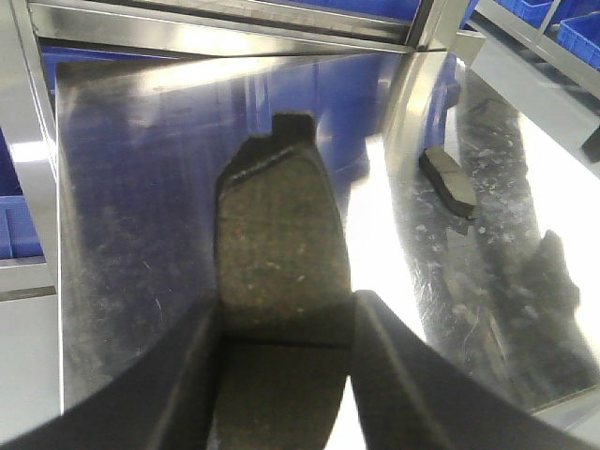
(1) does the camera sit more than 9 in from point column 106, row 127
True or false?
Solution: True
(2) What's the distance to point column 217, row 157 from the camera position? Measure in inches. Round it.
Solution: 20 in
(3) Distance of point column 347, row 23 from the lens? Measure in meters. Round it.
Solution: 0.74 m
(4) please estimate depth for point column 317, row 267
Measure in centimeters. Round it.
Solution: 11 cm
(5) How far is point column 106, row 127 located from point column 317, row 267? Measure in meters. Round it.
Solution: 0.45 m
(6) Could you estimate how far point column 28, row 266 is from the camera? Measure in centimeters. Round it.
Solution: 100 cm
